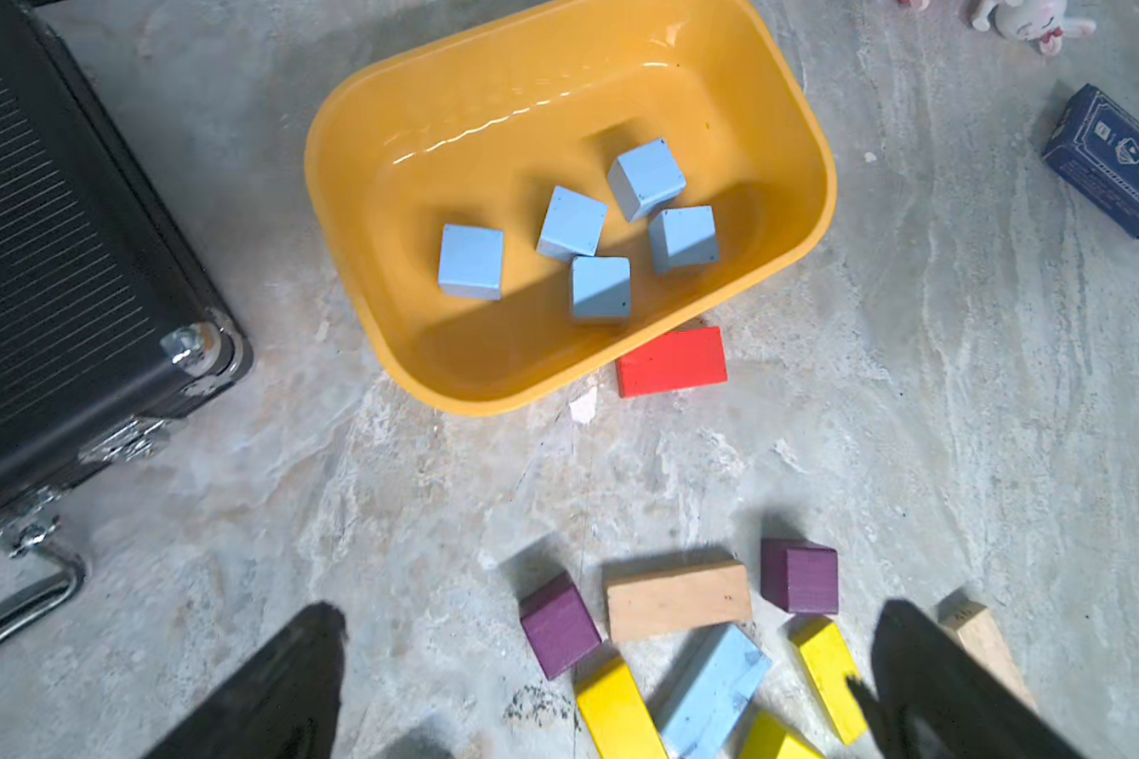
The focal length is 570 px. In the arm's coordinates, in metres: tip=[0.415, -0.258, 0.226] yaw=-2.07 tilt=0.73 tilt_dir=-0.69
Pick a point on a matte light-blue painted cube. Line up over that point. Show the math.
Matte light-blue painted cube: at (699, 716)
Spot straight below the gripper: (540, 503)
Offset right in the image ~ 0.080 m
Offset up in the image ~ -0.094 m
Image right, in the arm's axes = (cos(yaw), sin(yaw)) = (cos(-2.07), sin(-2.07)) = (-0.479, -0.878)
Image up, in the arm's axes = (-sin(yaw), cos(yaw)) = (0.878, -0.479)
Move = offset right * image right + offset up * image up = 0.080 * (-0.479, -0.878) + (-0.094) * (0.878, -0.479) = (-0.121, -0.025) m
Target = tip + move = (0.415, -0.258) + (-0.121, -0.025) = (0.294, -0.283) m
Distance to move = sqrt((-0.121)**2 + (-0.025)**2) = 0.124 m
Already lined up (within 0.02 m)? 0.124 >= 0.02, so no
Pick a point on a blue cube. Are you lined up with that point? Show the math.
Blue cube: at (597, 273)
Spot straight below the gripper: (540, 503)
Offset right in the image ~ 0.025 m
Offset up in the image ~ 0.109 m
Image right, in the arm's axes = (cos(yaw), sin(yaw)) = (cos(-2.07), sin(-2.07)) = (-0.479, -0.878)
Image up, in the arm's axes = (-sin(yaw), cos(yaw)) = (0.878, -0.479)
Move = offset right * image right + offset up * image up = 0.025 * (-0.479, -0.878) + 0.109 * (0.878, -0.479) = (0.084, -0.074) m
Target = tip + move = (0.415, -0.258) + (0.084, -0.074) = (0.499, -0.332) m
Distance to move = sqrt(0.084**2 + (-0.074)**2) = 0.112 m
Lined up (within 0.02 m)? 0.112 >= 0.02, so no
